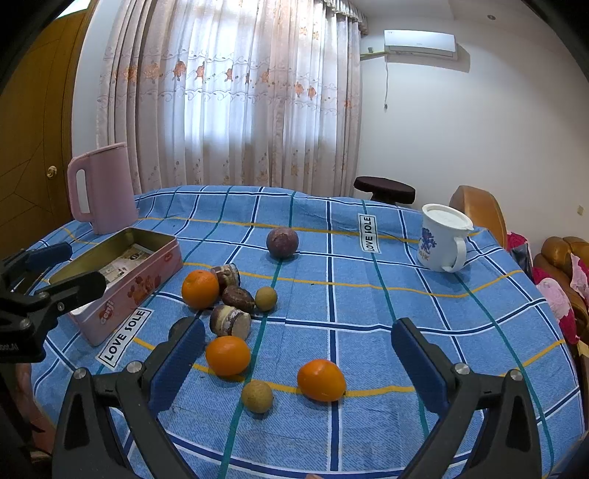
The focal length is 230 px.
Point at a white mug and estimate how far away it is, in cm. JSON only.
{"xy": [442, 238], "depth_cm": 31.0}
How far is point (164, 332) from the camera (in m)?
0.21
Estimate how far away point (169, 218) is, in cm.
47.5
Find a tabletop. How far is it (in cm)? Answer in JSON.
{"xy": [368, 306], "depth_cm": 26.1}
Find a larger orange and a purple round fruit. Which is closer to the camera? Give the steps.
Larger orange: pixel (200, 288), depth ≈ 23.4 cm
Purple round fruit: pixel (282, 242), depth ≈ 33.8 cm
Depths: 23.4 < 33.8
Closer: larger orange
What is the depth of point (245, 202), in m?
0.48
